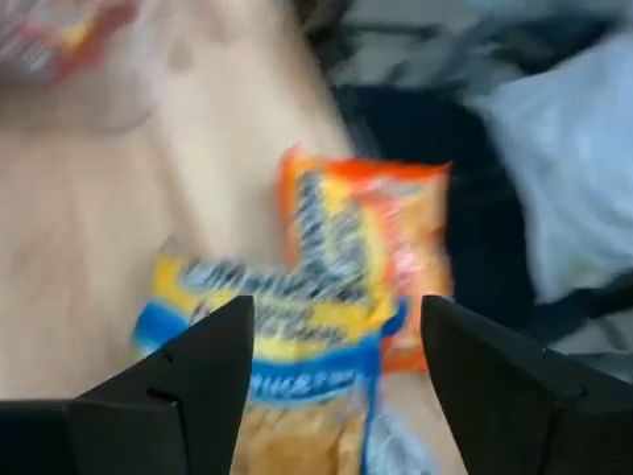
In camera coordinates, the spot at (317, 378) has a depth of 20 centimetres.
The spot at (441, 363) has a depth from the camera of 10 centimetres.
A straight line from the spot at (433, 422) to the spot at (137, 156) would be 26 centimetres long.
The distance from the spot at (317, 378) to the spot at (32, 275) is 15 centimetres.
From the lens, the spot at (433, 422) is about 28 centimetres away.
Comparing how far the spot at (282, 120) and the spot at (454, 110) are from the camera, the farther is the spot at (454, 110).
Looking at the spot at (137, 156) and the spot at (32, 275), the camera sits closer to the spot at (32, 275).
